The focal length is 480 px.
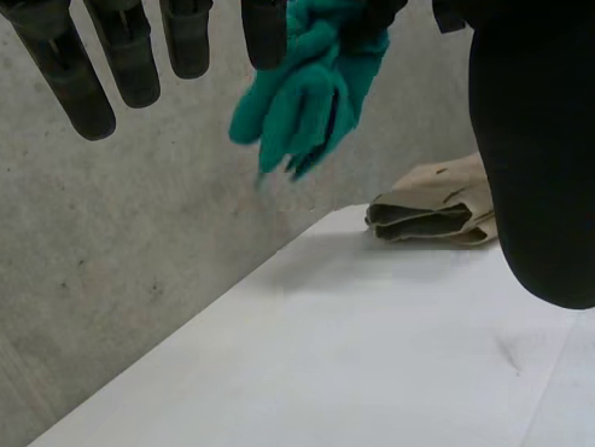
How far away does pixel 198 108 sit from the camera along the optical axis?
80.6 cm

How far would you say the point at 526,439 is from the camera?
0.312 m

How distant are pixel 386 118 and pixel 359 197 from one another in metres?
0.239

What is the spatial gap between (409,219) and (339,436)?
0.349 m

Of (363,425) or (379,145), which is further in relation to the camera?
(379,145)

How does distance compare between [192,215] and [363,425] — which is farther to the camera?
[192,215]

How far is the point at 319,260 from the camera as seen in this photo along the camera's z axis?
0.762 metres

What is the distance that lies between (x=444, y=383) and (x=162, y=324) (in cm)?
47.3

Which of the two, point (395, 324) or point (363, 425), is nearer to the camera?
point (363, 425)

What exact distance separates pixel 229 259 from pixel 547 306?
0.521m

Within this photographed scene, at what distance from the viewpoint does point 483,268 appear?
533mm

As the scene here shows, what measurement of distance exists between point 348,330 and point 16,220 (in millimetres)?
442

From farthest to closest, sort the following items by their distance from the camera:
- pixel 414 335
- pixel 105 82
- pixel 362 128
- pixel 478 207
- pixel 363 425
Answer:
pixel 362 128 → pixel 105 82 → pixel 478 207 → pixel 414 335 → pixel 363 425

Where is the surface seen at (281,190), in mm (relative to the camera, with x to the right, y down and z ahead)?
(-31, -64, 926)

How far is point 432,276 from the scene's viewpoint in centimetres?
56.3

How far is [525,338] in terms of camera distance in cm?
40.2

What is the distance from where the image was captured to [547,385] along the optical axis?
1.138 ft

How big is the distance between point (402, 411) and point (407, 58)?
1098 millimetres

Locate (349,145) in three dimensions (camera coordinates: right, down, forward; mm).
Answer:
(116, -176, 1082)

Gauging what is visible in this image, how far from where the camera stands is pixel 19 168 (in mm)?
603

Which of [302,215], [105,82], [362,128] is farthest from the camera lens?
[362,128]

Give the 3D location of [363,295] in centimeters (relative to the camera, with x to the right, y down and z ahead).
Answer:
(8.1, 8.9, 58.7)

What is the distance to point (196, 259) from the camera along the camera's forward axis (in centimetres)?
77.7
